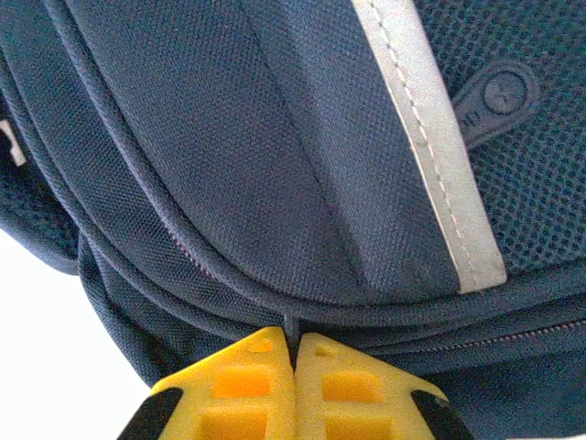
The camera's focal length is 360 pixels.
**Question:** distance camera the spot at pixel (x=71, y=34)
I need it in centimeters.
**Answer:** 7.6 cm

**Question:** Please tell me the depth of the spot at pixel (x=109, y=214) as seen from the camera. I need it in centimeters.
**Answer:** 8.9 cm

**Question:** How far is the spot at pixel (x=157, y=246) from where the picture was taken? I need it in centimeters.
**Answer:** 9.0 cm

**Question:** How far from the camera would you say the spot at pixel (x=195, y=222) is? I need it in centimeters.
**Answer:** 8.0 cm

